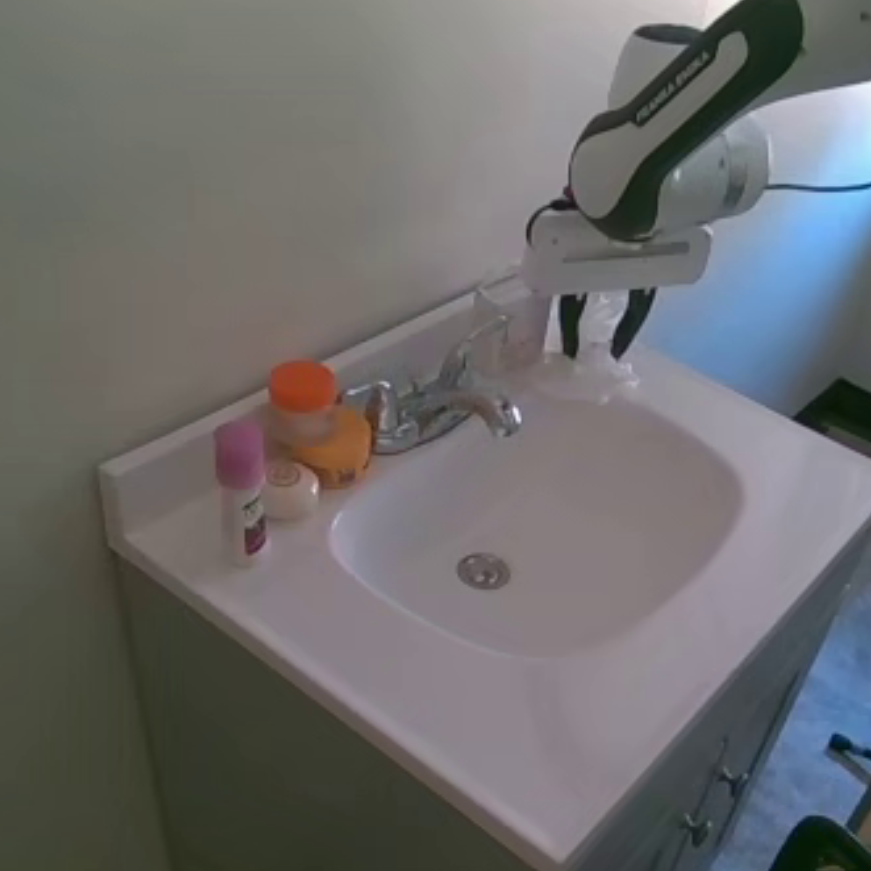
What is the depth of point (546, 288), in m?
1.038
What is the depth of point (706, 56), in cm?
73.8
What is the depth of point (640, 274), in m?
1.066
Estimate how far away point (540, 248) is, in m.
1.002
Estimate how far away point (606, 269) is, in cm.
104.7
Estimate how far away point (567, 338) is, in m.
1.107
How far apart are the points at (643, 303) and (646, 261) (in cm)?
5.8
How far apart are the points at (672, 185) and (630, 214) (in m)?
0.040
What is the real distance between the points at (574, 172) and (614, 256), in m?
0.182
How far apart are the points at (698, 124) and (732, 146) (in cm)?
11.3
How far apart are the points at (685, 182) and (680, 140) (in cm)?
7.1
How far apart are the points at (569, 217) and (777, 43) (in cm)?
33.1
